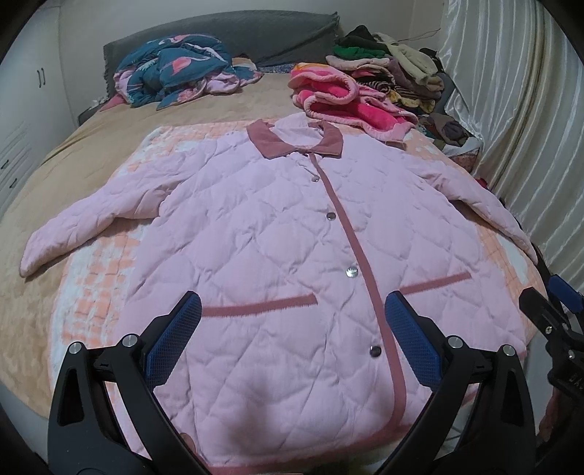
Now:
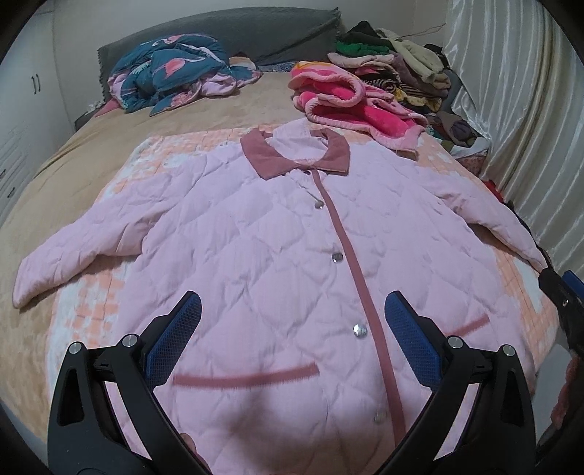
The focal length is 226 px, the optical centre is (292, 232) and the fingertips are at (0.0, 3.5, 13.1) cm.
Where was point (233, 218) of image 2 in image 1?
[241, 187]
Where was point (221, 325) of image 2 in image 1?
[232, 263]
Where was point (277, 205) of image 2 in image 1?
[279, 178]
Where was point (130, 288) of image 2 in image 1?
[147, 241]
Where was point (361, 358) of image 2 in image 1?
[353, 292]
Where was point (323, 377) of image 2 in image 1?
[320, 306]
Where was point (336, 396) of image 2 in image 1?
[333, 324]
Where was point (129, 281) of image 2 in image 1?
[145, 239]
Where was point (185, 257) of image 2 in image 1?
[201, 214]
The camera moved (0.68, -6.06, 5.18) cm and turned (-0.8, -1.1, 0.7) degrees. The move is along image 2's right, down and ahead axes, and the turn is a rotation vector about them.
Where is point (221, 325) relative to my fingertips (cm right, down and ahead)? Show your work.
Same point in image 1: (232, 263)
Lens distortion: too large to triangulate
Depth by eye ≈ 20.9 cm
Right of the camera ≈ -7.2 cm
Down from the camera ≈ 9.4 cm
From the fingertips = (right, down, depth) − fingertips = (-7.2, 9.4, 20.9) − (0.0, 3.5, 13.1) = (-7.2, 5.9, 7.8) cm
Would the fingertips close on that exact spot? no
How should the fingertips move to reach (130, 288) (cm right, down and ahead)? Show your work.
Same point in image 1: (147, 241)
Lens distortion: too large to triangulate
Depth by eye ≈ 22.2 cm
Right of the camera ≈ -20.3 cm
Down from the camera ≈ 6.9 cm
From the fingertips = (right, down, depth) − fingertips = (-20.3, 6.9, 22.2) − (0.0, 3.5, 13.1) = (-20.3, 3.4, 9.1) cm
Would the fingertips close on that exact spot? no
